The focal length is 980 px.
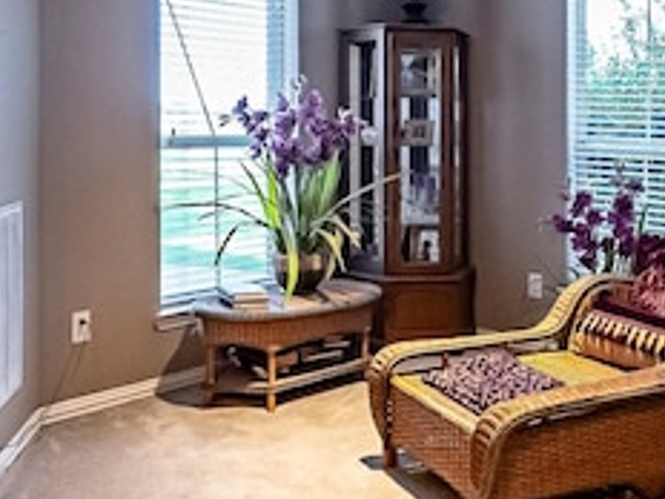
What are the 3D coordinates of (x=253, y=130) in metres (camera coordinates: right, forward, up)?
(-0.34, 4.18, 0.52)

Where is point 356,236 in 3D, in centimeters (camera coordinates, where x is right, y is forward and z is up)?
(12, 456, 7)

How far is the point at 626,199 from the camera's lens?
13.6ft

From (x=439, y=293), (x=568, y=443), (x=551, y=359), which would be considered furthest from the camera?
(x=439, y=293)

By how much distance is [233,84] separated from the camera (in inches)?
177

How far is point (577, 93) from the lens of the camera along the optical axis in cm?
487

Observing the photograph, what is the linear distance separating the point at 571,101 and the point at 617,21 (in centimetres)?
46

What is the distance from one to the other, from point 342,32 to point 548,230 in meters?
1.47

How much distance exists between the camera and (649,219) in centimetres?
476

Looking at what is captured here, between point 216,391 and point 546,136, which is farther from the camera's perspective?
point 546,136

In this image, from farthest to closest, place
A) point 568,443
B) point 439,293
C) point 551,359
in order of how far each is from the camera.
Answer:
point 439,293
point 551,359
point 568,443

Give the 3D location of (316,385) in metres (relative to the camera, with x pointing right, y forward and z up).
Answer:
(-0.07, 4.43, -0.60)

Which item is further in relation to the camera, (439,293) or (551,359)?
(439,293)

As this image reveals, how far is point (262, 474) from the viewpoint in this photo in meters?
3.41

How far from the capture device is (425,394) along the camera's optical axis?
10.5 feet

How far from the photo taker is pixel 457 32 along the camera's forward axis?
4899mm

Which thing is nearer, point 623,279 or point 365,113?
point 623,279

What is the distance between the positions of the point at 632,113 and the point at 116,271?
2570 mm

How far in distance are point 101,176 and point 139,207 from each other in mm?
237

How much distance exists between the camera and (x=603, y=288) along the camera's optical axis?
12.5ft

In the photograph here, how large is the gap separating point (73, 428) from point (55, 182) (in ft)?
3.14

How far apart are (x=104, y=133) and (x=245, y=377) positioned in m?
1.21

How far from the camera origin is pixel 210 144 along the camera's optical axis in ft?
14.5
